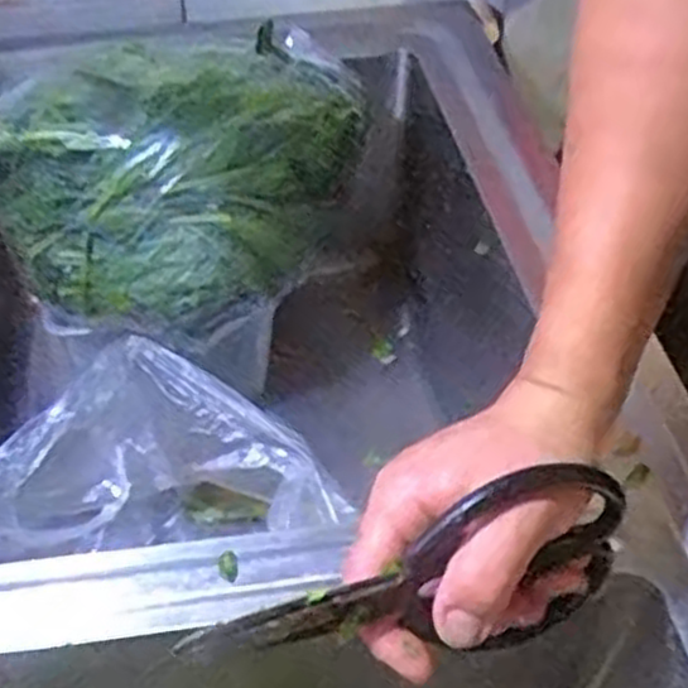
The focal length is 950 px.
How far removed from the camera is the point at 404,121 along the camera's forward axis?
902 mm

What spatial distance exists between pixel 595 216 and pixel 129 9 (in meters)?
0.596

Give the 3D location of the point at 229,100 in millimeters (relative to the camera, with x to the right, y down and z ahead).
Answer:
(-87, -184, 727)

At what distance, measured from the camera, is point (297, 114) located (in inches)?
29.07

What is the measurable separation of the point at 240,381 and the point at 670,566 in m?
0.438

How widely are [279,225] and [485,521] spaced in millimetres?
411

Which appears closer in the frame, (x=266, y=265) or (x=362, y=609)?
(x=362, y=609)

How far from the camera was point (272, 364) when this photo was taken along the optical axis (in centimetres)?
89.2

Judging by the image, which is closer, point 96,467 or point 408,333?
point 96,467

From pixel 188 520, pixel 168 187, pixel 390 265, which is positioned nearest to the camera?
pixel 168 187

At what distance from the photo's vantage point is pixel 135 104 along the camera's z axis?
2.325 feet

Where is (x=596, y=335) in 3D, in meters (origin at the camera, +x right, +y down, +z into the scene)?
(0.117, -0.004, 0.448)

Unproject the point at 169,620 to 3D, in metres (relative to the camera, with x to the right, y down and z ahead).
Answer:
(-0.086, 0.137, 0.462)

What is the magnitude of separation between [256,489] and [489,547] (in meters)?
0.357

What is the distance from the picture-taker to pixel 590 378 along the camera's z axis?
0.446 meters

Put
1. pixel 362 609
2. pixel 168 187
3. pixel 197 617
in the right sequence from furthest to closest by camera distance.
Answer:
1. pixel 168 187
2. pixel 197 617
3. pixel 362 609

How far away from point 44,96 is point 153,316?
0.187 m

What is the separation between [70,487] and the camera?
28.15 inches

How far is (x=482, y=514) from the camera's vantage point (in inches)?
15.92

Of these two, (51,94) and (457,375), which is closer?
(51,94)

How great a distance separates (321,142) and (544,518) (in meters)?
0.439

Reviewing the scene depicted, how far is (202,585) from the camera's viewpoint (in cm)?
47.6

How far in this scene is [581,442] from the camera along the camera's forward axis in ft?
1.442
